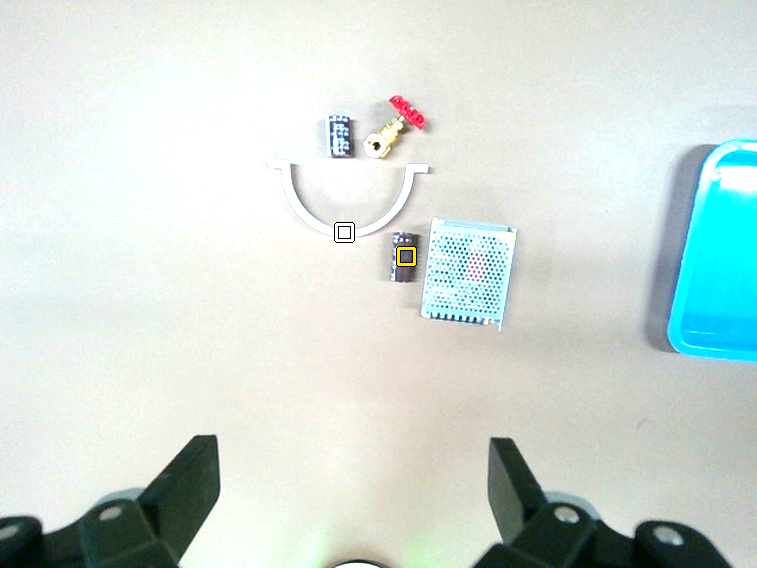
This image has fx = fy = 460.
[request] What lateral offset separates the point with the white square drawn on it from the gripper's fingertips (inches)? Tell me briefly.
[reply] For the point with the white square drawn on it: 1.5 in to the left.
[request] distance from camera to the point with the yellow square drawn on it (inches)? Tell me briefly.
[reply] I'd say 22.8 in.
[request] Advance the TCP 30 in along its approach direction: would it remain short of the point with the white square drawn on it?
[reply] No.
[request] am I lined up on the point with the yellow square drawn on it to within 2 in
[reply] No.
